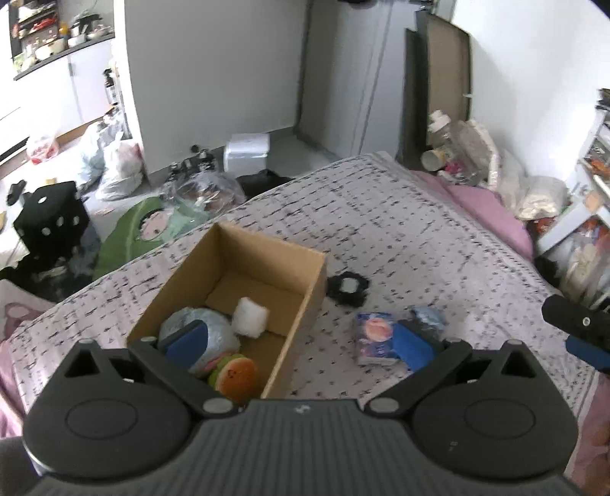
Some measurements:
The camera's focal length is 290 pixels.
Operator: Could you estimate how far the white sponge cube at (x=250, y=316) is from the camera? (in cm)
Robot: approx. 33.0 cm
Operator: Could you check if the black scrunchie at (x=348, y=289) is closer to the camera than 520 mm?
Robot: yes
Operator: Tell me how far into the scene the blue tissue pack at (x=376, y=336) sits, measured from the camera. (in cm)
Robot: approx. 33.9 cm
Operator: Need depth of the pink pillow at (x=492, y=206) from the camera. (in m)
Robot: approx. 0.570 m
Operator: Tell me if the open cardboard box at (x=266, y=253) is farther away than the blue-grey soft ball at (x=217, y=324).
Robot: yes
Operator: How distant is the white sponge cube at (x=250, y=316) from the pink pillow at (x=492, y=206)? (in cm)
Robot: approx. 60.7 cm
